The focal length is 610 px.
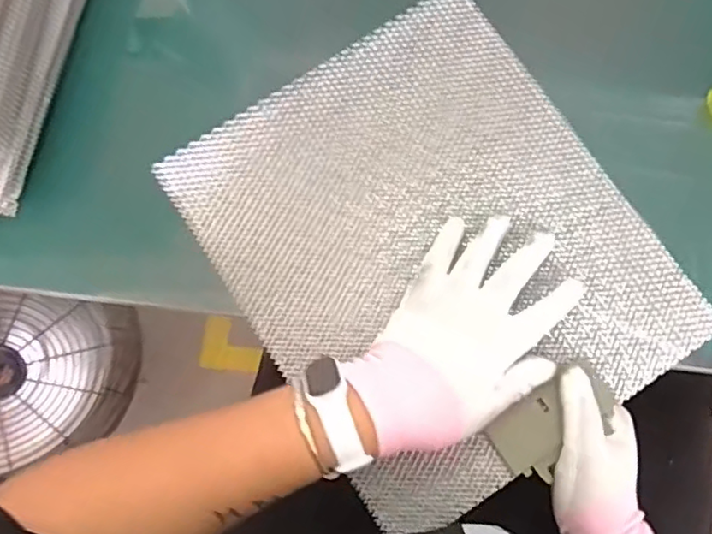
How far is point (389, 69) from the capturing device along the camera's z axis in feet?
1.544

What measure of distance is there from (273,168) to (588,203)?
235 millimetres

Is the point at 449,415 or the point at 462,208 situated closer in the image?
the point at 449,415

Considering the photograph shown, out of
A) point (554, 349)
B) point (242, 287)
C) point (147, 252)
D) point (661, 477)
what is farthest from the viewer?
point (147, 252)

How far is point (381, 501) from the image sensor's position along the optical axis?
0.411 metres

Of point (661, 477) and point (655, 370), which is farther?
point (661, 477)

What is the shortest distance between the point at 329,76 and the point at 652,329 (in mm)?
303

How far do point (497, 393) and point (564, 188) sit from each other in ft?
0.534

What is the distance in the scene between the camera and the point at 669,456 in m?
0.555

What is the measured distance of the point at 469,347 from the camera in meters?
0.394

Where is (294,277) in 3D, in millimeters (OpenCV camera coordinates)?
(-42, 8, 458)

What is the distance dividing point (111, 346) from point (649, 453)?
0.865 m

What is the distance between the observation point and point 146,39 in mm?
811

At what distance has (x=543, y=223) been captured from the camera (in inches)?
16.90

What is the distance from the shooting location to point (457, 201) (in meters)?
0.445

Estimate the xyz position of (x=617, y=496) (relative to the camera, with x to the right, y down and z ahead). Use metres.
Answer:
(0.171, 0.151, 0.371)

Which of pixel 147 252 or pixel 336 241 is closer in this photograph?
pixel 336 241

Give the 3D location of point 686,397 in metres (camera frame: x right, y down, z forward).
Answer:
(0.333, 0.131, 0.562)

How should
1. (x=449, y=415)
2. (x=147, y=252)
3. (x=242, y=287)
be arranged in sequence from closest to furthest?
(x=449, y=415) < (x=242, y=287) < (x=147, y=252)

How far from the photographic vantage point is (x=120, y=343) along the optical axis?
1.094 m

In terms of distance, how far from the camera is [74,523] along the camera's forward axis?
339 millimetres

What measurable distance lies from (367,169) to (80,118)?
1.543 ft

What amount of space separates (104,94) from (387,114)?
1.485 feet
